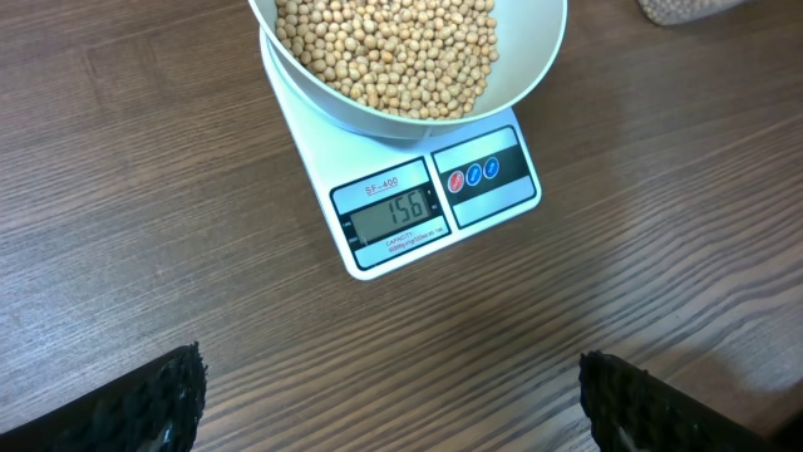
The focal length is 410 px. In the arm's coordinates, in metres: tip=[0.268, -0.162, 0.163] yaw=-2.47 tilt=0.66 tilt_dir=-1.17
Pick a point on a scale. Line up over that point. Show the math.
Scale: at (434, 201)
Spot straight below the gripper: (345, 326)
Gap right in the image ≈ 0.055 m
Gap up in the image ≈ 0.082 m
Image right, in the arm's axes = (cos(yaw), sin(yaw)) = (cos(-2.47), sin(-2.47)) = (-0.783, -0.622)
Image up, in the arm's axes = (-sin(yaw), cos(yaw)) = (0.622, -0.783)
Move = gap right × image right + gap up × image up = 0.055 × (-0.783, -0.622) + 0.082 × (0.622, -0.783) = (0.008, -0.098) m
Goal = tip + move = (0.268, -0.162) + (0.008, -0.098) = (0.276, -0.260) m
Length of the move = √(0.008² + (-0.098)²) = 0.098 m
Lined up before the move (within 0.02 m)? 0.098 ≥ 0.02, so no
